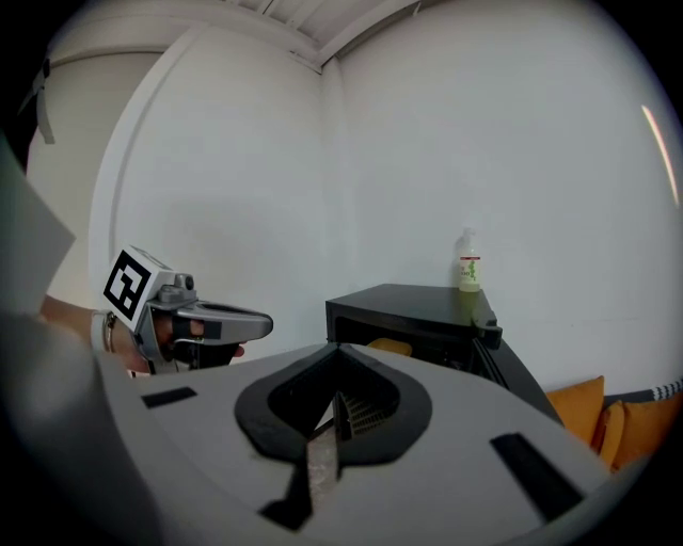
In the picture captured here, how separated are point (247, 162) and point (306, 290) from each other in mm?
630

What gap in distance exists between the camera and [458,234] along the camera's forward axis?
477 mm

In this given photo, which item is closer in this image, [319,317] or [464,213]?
[464,213]

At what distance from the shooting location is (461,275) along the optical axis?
439mm

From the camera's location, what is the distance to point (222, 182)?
1.589 ft

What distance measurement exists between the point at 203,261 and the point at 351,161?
789mm

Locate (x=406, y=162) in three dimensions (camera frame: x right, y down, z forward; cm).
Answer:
(26.0, -43.2, 56.4)

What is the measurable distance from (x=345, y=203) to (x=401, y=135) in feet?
1.317

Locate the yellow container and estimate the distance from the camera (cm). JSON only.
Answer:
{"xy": [390, 347], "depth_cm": 43.1}

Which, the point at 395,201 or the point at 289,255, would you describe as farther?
the point at 289,255

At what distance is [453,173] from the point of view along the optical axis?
1.492 feet

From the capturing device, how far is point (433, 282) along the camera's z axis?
549 mm

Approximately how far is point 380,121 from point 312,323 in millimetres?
1054

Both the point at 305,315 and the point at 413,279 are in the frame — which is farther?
the point at 305,315

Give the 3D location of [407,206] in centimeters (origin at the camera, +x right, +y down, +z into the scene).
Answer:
(25.6, -24.5, 58.8)

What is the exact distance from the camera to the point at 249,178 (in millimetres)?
556

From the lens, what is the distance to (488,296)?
42.3cm

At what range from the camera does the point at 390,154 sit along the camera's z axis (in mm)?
601
